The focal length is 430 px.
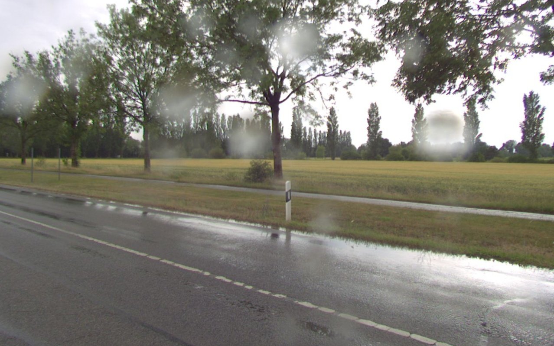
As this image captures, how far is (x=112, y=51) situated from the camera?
113 feet

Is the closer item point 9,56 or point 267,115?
point 267,115

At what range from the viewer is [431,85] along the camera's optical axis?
42.7 ft

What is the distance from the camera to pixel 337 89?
25011 millimetres

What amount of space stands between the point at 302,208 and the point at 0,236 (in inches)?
304

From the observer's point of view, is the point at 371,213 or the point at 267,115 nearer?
the point at 371,213

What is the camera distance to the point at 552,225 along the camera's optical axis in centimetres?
960

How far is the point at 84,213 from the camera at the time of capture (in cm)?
1118

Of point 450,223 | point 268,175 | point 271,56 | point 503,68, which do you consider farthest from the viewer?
point 268,175

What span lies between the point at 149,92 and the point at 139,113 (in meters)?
3.70

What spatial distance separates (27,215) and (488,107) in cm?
1688

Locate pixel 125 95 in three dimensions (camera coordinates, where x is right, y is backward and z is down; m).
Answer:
(-11.49, -32.72, -5.72)

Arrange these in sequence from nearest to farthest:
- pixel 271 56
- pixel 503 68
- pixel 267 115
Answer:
pixel 503 68 < pixel 271 56 < pixel 267 115

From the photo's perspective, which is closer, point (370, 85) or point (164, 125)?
point (370, 85)

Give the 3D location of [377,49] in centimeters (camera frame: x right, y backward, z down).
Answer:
(318, -1340, -379)

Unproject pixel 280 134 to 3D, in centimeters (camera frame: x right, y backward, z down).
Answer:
(18, -2291, -197)

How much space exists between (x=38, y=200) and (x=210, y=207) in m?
5.91

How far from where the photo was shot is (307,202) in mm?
14301

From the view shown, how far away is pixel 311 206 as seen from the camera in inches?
533

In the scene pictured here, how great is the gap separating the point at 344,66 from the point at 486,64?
13.4 m

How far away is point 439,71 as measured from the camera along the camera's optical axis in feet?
40.9

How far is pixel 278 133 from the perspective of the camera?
74.8ft

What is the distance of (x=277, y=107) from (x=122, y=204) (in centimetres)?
1091
